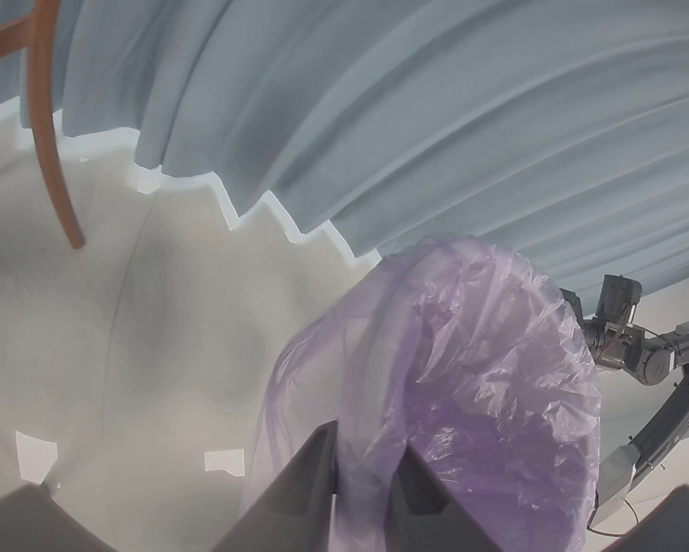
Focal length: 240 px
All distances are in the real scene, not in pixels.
I want to know how far the spot at (549, 149) is from the spot at (367, 248). Answer: ~56.4cm
distance camera the spot at (549, 149) Answer: ~39.3cm
Looking at this photo, would you say the spot at (367, 248) is nearer to the camera than the spot at (505, 142)? Write 1 for yes and 0 for no. Answer: 0
